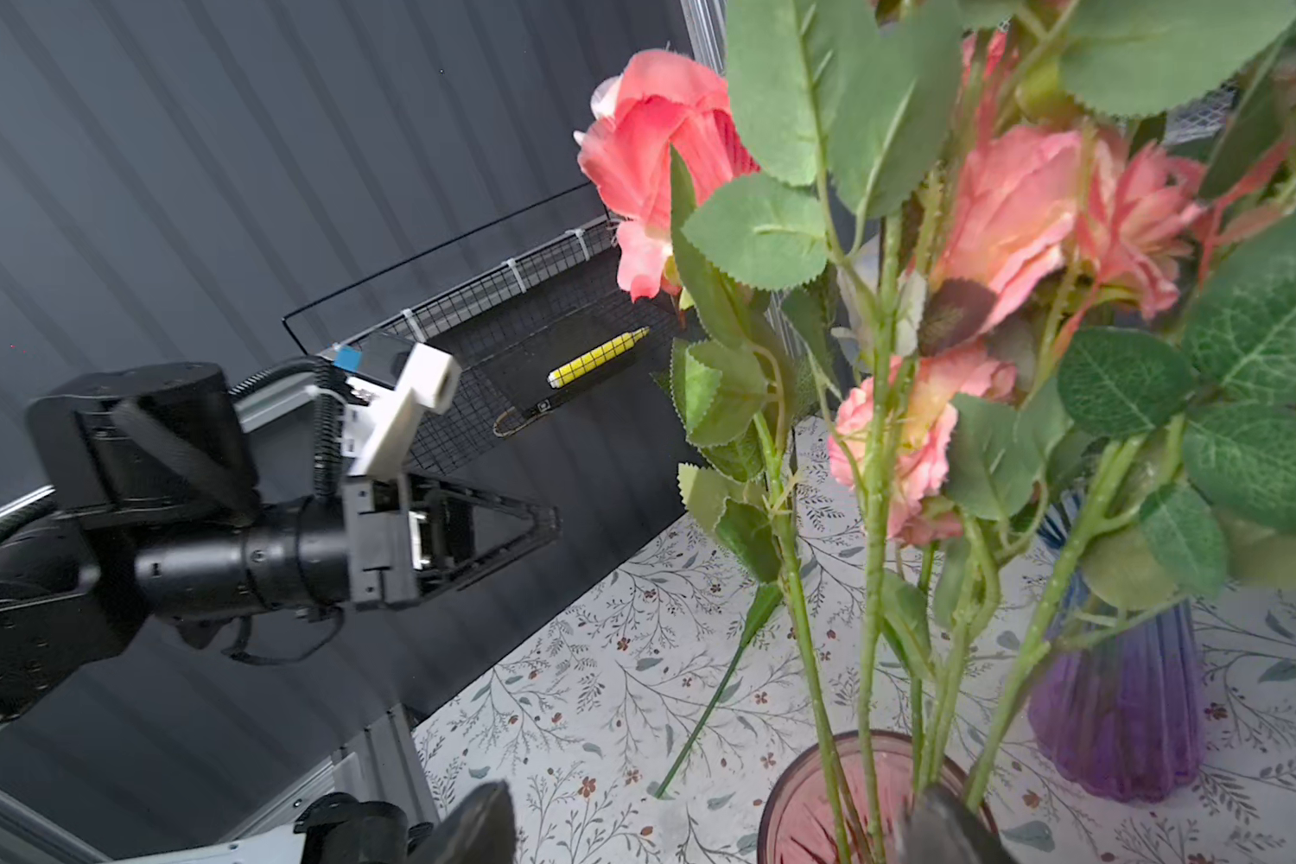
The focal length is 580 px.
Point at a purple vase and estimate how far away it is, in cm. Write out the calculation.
Position in the image: (1116, 725)
Edge pixels: (1046, 756), (1200, 689)
Span in the image = √((1200 − 1046)² + (756 − 689)²) = 168 px
Physical span ≈ 10.7 cm
Depth = focal length × physical span / span in the image = 580 × 10.7 / 168 = 36.9 cm
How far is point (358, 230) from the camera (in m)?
0.59
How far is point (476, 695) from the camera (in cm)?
70.2
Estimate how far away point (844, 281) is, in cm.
17.3
